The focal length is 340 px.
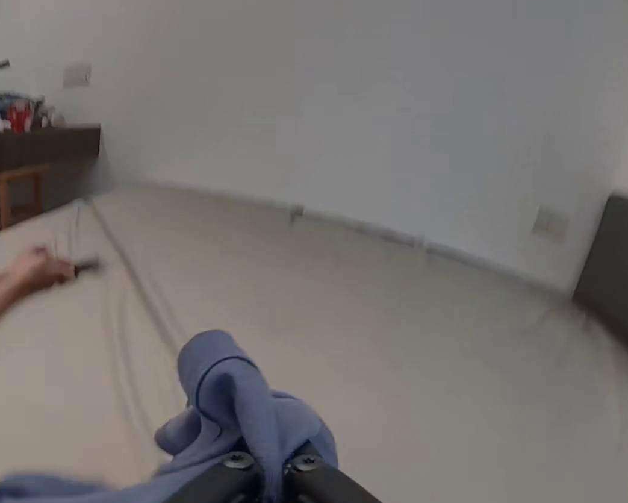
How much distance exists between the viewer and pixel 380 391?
0.47 metres

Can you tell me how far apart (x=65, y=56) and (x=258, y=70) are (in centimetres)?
104.1

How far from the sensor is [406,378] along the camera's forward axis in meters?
0.51

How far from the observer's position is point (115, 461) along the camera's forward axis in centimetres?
25.8

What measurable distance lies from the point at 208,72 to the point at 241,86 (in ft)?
0.52

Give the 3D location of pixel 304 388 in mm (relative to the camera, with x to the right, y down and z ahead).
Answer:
(-10, 185, 439)

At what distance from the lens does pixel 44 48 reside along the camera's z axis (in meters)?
1.23

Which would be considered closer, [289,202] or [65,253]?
[65,253]

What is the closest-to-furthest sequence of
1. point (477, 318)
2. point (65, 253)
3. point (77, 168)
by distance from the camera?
point (65, 253), point (477, 318), point (77, 168)

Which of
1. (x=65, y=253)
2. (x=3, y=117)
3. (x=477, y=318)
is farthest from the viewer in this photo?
(x=3, y=117)

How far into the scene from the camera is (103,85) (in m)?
1.28

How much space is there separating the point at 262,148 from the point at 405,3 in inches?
32.55

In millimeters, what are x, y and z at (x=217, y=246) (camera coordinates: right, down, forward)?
(-255, -15, 887)

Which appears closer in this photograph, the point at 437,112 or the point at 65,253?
the point at 65,253

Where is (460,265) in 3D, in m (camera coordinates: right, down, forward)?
(0.561, 0.042, 1.239)

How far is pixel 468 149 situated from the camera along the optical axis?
1.23 meters

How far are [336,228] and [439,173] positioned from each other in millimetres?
464

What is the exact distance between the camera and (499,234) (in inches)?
51.45

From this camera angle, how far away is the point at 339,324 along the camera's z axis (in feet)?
2.06

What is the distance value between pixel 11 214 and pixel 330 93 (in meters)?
1.28

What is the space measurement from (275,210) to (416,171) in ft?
1.90

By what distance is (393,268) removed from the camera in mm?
1010

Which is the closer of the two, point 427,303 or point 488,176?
point 427,303
